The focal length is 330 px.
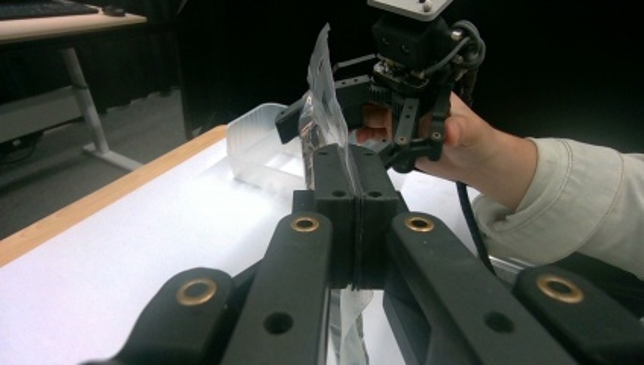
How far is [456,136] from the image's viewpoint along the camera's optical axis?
0.251 metres

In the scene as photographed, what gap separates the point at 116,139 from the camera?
1991 millimetres

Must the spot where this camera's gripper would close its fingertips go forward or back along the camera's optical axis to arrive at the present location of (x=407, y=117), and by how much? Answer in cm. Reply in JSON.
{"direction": "forward", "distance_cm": 13.3}

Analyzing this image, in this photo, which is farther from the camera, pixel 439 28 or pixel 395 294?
pixel 439 28

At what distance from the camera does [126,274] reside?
15.14 inches

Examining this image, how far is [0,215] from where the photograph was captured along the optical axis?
137.2 centimetres

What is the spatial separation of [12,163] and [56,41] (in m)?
1.090

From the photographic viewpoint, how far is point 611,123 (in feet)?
2.842

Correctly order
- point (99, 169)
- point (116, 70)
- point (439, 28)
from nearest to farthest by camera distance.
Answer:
point (439, 28)
point (99, 169)
point (116, 70)

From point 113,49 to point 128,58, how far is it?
0.365 ft

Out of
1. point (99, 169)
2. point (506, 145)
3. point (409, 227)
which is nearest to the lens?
point (409, 227)

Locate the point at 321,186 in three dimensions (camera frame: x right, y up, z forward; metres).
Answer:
(0.000, -0.001, 0.092)

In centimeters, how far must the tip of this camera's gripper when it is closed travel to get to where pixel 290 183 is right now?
40.0

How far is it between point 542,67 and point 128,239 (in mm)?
1038

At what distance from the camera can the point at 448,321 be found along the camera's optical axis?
5.2 centimetres

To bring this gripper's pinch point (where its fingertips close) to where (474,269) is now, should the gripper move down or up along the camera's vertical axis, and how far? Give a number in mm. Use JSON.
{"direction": "down", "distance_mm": 21}

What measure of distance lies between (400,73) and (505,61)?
83.4 centimetres

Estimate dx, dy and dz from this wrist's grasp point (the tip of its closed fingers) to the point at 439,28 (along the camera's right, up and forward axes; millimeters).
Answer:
(79, 105, 126)

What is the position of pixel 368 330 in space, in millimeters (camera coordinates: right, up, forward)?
(49, -156, 347)

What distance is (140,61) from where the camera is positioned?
2.316 m

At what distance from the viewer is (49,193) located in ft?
4.964

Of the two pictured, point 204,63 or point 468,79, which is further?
point 204,63

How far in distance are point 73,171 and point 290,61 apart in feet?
4.244

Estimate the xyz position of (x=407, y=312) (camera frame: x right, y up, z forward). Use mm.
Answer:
(19, -29, 74)

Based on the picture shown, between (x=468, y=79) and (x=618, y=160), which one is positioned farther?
(x=618, y=160)

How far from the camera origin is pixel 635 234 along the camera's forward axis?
0.308m

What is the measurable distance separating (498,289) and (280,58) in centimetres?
133.9
